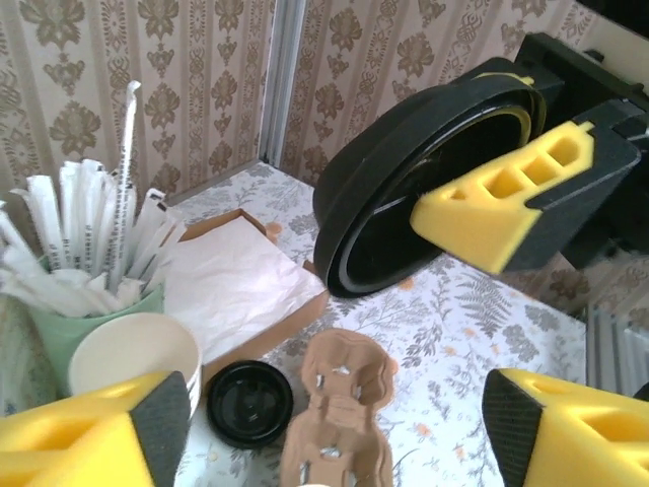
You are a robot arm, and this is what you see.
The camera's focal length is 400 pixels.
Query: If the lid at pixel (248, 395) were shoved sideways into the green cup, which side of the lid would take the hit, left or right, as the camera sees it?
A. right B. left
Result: B
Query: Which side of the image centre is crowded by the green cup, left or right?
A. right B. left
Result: B
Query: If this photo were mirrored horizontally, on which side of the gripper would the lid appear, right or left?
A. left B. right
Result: B
